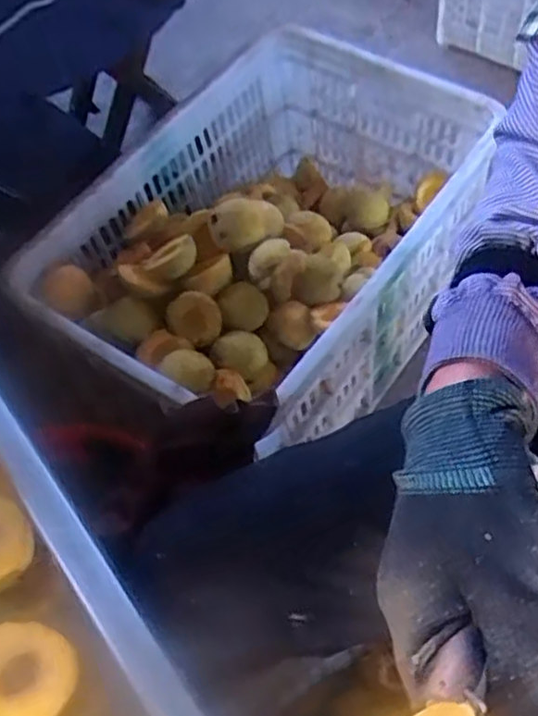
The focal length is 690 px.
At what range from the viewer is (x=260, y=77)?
934 mm

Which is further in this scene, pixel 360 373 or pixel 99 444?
pixel 360 373

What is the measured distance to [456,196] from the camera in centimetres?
77.4

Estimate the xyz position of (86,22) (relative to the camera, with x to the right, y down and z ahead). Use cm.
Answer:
(-20.7, -38.1, 85.8)

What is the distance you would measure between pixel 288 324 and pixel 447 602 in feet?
1.792

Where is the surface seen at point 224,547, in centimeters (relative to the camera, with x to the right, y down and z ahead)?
(-2.5, 10.9, 38.7)

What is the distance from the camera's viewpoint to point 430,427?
0.860 feet

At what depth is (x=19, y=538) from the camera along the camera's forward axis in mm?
407

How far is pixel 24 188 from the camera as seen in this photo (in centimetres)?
100.4

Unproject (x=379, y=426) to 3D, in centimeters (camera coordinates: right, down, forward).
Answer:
(7.3, 4.6, 45.0)

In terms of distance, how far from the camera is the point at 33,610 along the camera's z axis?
0.437 m

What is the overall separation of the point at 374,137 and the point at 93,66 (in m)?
0.375

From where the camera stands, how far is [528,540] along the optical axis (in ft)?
0.749

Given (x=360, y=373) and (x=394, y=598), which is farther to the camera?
(x=360, y=373)

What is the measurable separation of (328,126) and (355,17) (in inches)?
19.44

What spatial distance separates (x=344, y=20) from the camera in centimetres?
136.5

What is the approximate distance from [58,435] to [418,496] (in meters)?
0.515

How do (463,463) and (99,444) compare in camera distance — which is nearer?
(463,463)

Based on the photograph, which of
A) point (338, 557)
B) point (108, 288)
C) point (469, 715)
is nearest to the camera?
point (469, 715)

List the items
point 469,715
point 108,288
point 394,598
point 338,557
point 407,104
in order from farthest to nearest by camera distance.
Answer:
1. point 407,104
2. point 108,288
3. point 338,557
4. point 394,598
5. point 469,715

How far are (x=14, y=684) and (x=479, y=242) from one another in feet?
1.071

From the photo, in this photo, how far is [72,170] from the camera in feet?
3.514

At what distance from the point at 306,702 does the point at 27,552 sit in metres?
0.322
